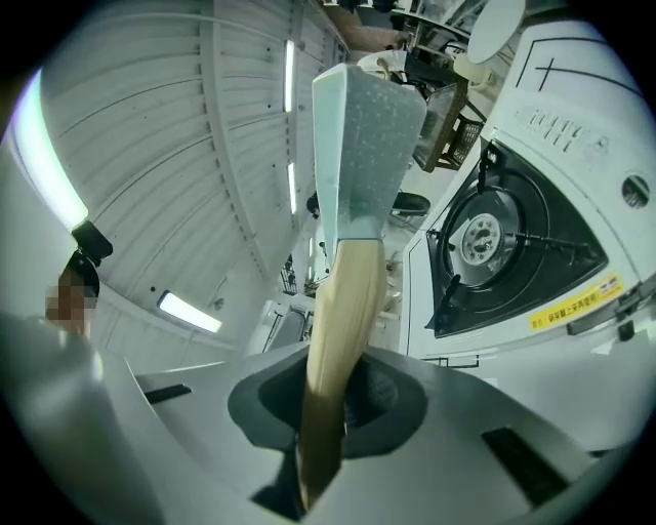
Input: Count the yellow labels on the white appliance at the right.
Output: There is one yellow label.
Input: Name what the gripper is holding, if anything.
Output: A wooden handle
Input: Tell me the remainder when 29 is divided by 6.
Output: The remainder is 5.
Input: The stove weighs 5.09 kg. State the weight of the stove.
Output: 5.09 kg
Input: Given the handle seen at (343, 318) and point (269, 191), return the one farther from the camera.
Output: point (269, 191)
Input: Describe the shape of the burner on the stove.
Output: Round
